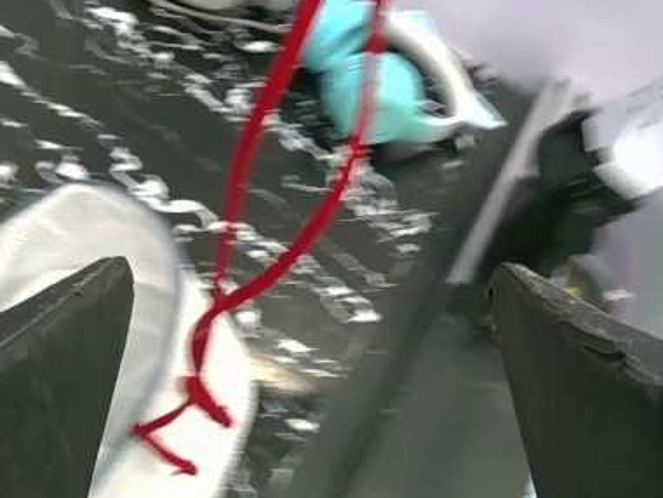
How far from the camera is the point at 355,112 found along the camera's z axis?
0.59 meters

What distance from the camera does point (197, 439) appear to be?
396mm

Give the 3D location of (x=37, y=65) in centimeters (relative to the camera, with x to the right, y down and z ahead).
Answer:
(-24.7, -15.4, 55.3)

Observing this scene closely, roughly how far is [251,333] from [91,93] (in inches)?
9.77

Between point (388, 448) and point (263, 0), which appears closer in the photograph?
point (388, 448)

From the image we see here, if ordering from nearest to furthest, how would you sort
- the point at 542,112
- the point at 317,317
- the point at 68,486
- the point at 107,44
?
the point at 68,486
the point at 317,317
the point at 107,44
the point at 542,112

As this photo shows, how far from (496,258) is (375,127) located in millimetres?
158

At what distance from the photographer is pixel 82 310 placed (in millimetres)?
118

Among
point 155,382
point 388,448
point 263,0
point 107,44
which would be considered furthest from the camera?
point 263,0

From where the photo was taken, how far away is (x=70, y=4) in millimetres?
604

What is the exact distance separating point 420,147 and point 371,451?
310mm

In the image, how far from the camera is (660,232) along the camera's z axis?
728 mm

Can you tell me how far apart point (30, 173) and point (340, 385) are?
276 mm

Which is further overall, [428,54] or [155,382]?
[428,54]

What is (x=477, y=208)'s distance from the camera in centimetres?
64.9

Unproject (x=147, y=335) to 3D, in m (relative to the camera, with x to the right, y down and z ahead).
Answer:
(-0.091, 0.042, 0.337)

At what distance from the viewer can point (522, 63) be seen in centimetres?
83.3

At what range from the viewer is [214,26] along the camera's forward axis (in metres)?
0.66

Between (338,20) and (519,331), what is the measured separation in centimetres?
54.3

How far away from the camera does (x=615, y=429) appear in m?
0.09

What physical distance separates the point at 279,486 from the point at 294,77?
384mm

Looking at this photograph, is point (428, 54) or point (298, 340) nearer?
point (298, 340)

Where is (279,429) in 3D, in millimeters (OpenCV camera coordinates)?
(-35, 119, 462)
